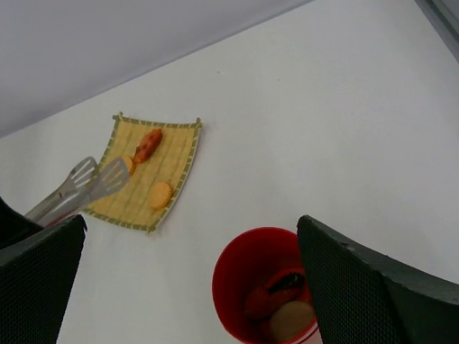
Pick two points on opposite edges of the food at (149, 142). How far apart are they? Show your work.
Physical span ≈ 7.7 cm
Endpoints: (136, 163), (159, 129)
Span in pixels = √((159 − 136)² + (163 − 129)²) = 41 px
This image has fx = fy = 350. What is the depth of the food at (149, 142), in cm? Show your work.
Distance from the camera = focal length × physical span ÷ span in pixels = 350 × 7.7 ÷ 41 = 65.7 cm
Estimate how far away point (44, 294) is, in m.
0.111
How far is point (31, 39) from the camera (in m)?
0.726
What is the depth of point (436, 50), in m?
0.512
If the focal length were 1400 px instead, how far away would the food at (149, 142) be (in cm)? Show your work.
Distance from the camera = focal length × physical span ÷ span in pixels = 1400 × 7.7 ÷ 41 = 262.9 cm
